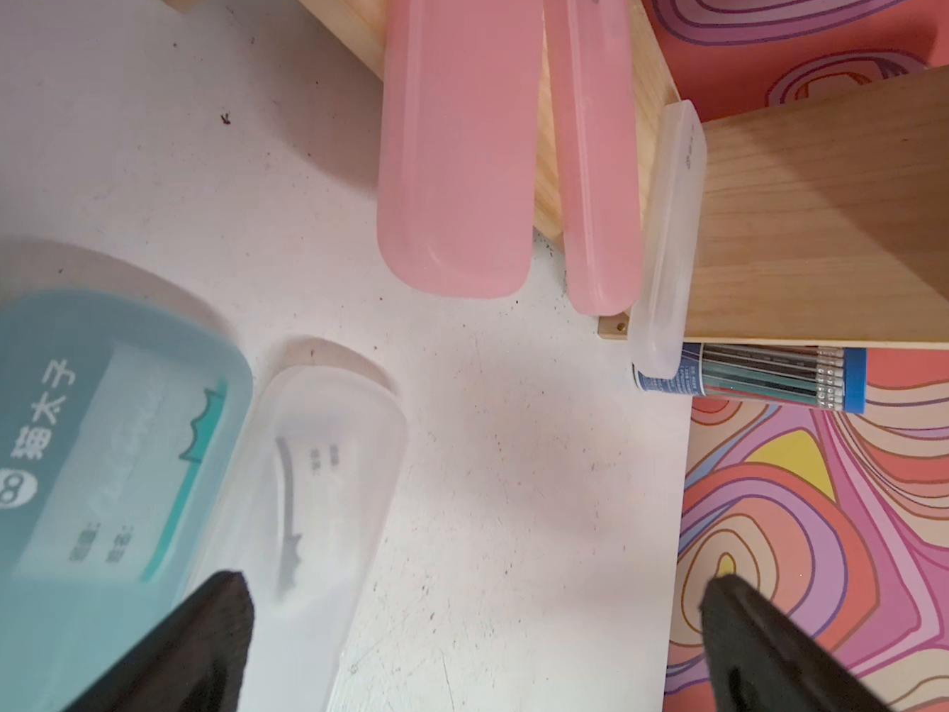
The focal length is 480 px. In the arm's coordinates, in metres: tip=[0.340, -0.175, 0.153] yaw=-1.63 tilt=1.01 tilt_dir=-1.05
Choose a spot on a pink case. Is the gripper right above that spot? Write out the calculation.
Pink case: pixel (465, 1)
Where the gripper would land: (209, 487)
Gap right in the image ≈ 0.056 m
Gap up in the image ≈ 0.165 m
Image right, in the arm's axes = (cos(yaw), sin(yaw)) = (cos(-1.63), sin(-1.63)) = (-0.059, -0.998)
Image up, in the arm's axes = (-sin(yaw), cos(yaw)) = (0.998, -0.059)
Move = gap right × image right + gap up × image up = 0.056 × (-0.059, -0.998) + 0.165 × (0.998, -0.059) = (0.161, -0.066) m
New position = tip + move = (0.340, -0.175) + (0.161, -0.066) = (0.501, -0.241) m
Length of the move = √(0.161² + (-0.066)²) = 0.174 m
Lined up (within 0.02 m)? 0.174 ≥ 0.02, so no
